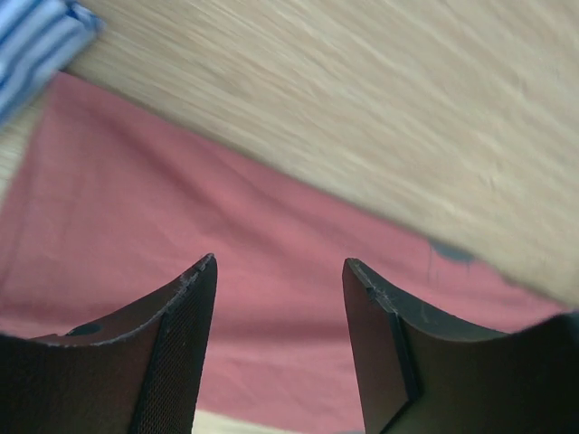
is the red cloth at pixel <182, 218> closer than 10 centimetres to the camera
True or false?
false
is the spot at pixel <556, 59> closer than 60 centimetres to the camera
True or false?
true
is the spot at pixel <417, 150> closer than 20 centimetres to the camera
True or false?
false
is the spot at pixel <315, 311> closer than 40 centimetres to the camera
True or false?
true
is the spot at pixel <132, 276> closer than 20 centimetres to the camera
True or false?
false
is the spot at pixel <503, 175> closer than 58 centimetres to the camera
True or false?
true
